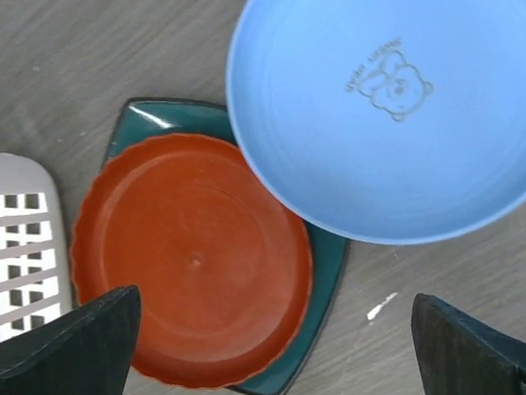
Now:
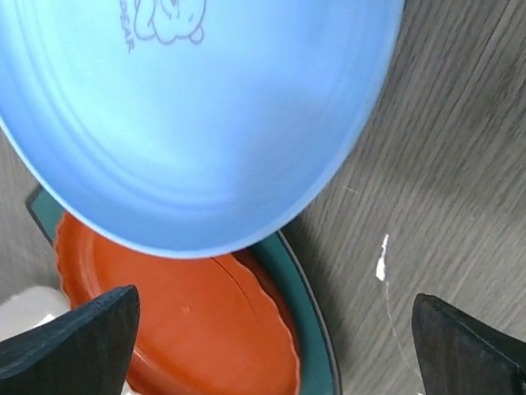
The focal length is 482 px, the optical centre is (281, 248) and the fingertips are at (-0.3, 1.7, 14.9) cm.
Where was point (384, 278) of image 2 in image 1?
[371, 319]
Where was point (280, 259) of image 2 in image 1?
[330, 259]
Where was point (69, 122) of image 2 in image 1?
[262, 95]
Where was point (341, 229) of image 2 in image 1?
[369, 274]
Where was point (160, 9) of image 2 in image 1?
[385, 88]
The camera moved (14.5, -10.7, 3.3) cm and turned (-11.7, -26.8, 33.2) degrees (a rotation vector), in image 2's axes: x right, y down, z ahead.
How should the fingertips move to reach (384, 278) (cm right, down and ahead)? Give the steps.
Match in image 1: (371, 319)
Lens distortion: small
Corrected for the turn = (371, 319) rotated by (11.7, 26.8, -33.2) degrees = (637, 77)
Parallax in x = 637 − 384 = 253 px
Pixels from centre = 637 − 281 = 356 px
Depth = (focal length × move right − pixels from centre × move ahead) / parallax = (482 × 14.5 − 356 × 3.3) / 253 = (6989 − 1174.8) / 253 = 5814.2 / 253 = 23.0 cm
Right of the camera = (x − centre x) × depth / focal length = (384 − 281) × 23.0 / 482 = 4.9 cm
Down from the camera = (y − centre y) × depth / focal length = (278 − 248) × 23.0 / 482 = 1.4 cm
Offset = (right, down, depth) − fingertips = (4.9, 1.4, 23.0) − (-0.3, 1.7, 14.9) = (5.2, -0.3, 8.1) cm
Is that point where the fingertips would close? no
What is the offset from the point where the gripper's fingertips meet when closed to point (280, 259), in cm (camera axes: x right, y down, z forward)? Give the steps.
Match in image 1: (330, 259)
Lens distortion: small
Corrected for the turn = (330, 259) rotated by (11.7, 26.8, -33.2) degrees = (545, 48)
Parallax in x = 545 − 280 = 265 px
Pixels from centre = 545 − 281 = 264 px
Depth = (focal length × move right − pixels from centre × move ahead) / parallax = (482 × 14.5 − 264 × 3.3) / 265 = (6989 − 871.2) / 265 = 6117.8 / 265 = 23.1 cm
Right of the camera = (x − centre x) × depth / focal length = (280 − 281) × 23.1 / 482 = 0.0 cm
Down from the camera = (y − centre y) × depth / focal length = (259 − 248) × 23.1 / 482 = 0.5 cm
Offset = (right, down, depth) − fingertips = (0.0, 0.5, 23.1) − (-0.3, 1.7, 14.9) = (0.3, -1.2, 8.2) cm
Is that point where the fingertips would close? no
